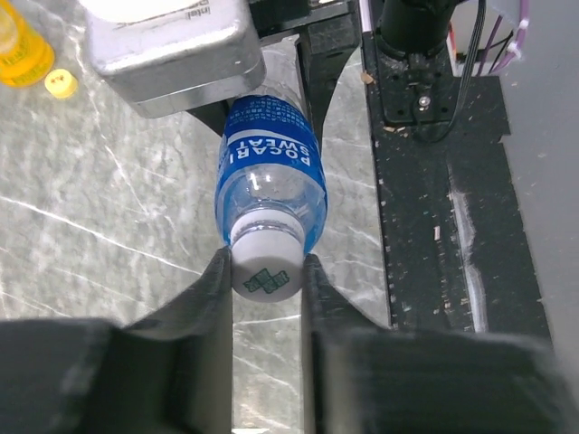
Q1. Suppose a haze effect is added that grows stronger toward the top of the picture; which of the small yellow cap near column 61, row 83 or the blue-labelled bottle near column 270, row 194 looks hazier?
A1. The small yellow cap

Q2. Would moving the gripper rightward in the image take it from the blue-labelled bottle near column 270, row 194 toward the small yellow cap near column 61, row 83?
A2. No

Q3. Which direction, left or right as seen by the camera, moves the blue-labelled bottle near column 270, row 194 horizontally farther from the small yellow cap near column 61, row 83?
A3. Right

